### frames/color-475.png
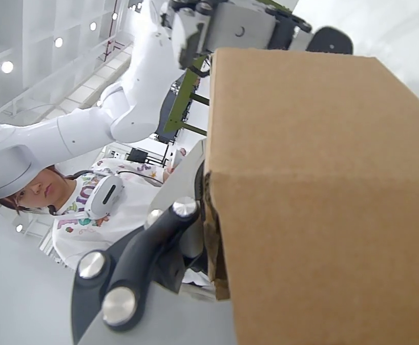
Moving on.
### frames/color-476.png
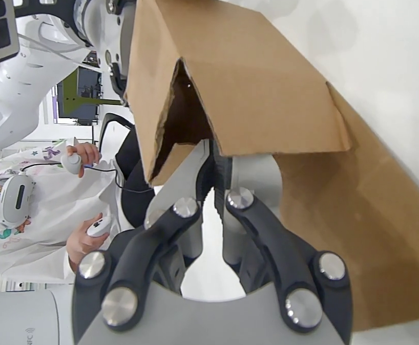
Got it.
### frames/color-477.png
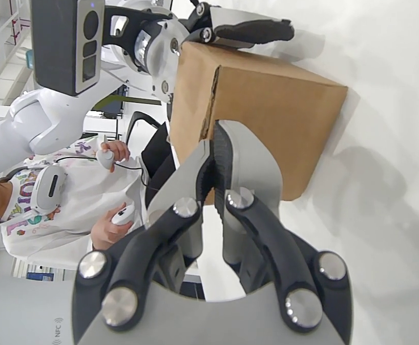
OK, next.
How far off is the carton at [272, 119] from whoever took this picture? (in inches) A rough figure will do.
It's roughly 5 inches from the lens.
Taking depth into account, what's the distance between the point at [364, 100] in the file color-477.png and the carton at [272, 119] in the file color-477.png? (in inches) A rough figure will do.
That's roughly 2 inches.
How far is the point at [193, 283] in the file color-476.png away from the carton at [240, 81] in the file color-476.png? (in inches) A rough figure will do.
I get 12 inches.
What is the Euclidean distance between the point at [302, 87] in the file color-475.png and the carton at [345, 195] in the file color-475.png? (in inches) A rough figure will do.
Around 2 inches, point to point.
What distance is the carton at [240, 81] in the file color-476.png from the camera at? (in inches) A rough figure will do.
About 4 inches.
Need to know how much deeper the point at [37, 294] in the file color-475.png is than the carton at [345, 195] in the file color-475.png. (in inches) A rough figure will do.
Looks like 13 inches.
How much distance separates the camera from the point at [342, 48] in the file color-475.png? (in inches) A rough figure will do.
It's about 6 inches away.
